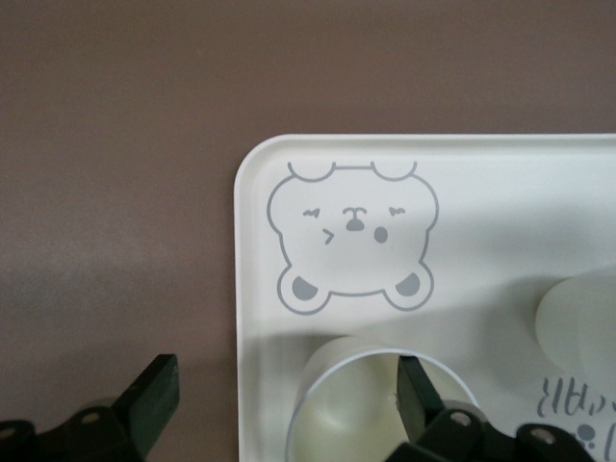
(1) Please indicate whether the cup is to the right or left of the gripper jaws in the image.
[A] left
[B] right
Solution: B
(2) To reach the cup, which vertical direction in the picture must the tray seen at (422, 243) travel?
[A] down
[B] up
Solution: A
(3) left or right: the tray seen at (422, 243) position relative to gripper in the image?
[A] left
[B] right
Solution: B
